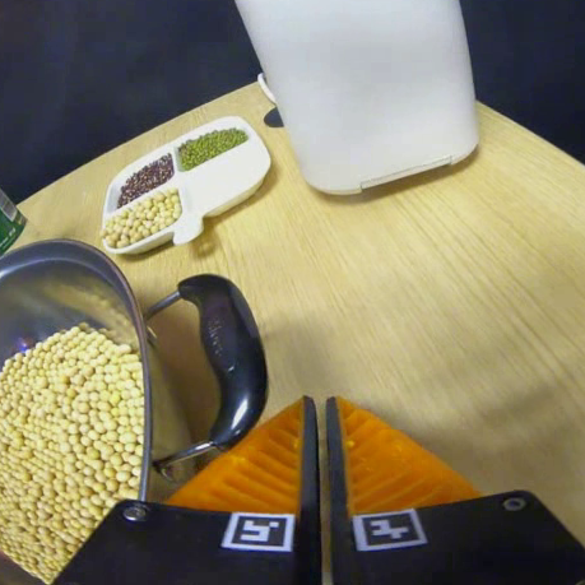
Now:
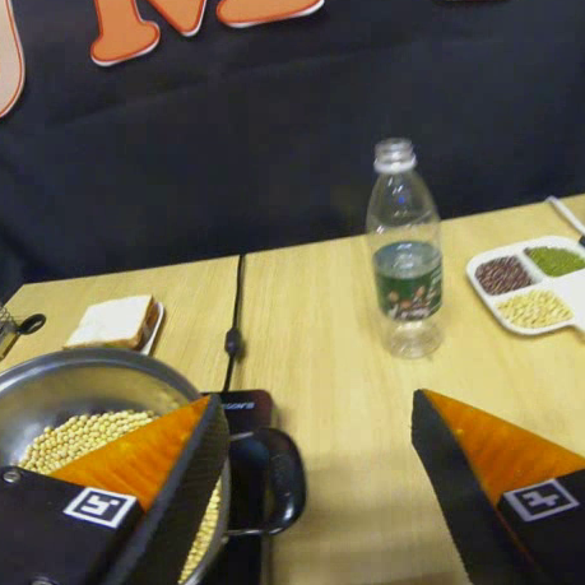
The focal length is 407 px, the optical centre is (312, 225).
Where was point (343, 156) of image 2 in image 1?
[41, 101]
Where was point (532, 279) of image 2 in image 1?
[167, 179]
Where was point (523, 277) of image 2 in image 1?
[163, 178]
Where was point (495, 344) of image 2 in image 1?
hidden
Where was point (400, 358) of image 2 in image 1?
hidden
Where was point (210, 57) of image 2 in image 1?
out of view
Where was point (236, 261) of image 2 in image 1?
out of view
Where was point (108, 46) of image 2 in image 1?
out of view
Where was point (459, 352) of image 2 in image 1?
hidden
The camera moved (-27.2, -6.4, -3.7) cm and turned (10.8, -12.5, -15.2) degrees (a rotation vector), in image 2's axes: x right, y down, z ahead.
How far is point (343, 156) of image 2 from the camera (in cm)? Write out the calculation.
In image 1: (41, 101)
Lens distortion: too large to triangulate
Depth: about 57.6 cm
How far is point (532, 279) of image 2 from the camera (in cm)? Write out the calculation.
In image 1: (167, 179)
Lens distortion: too large to triangulate
Depth: about 37.5 cm
